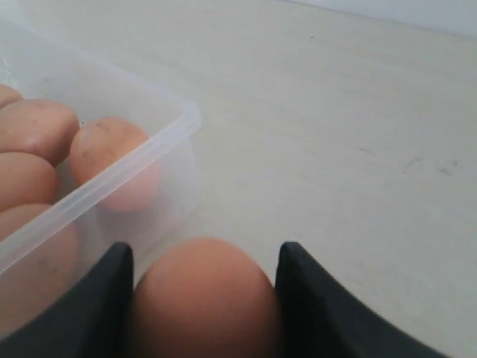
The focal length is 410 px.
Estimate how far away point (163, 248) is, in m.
0.199
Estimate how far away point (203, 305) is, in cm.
9.5
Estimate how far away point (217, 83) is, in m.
0.307
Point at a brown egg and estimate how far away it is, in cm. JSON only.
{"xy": [205, 314], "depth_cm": 9.3}
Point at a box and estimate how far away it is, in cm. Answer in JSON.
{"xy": [7, 286], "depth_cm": 13.9}
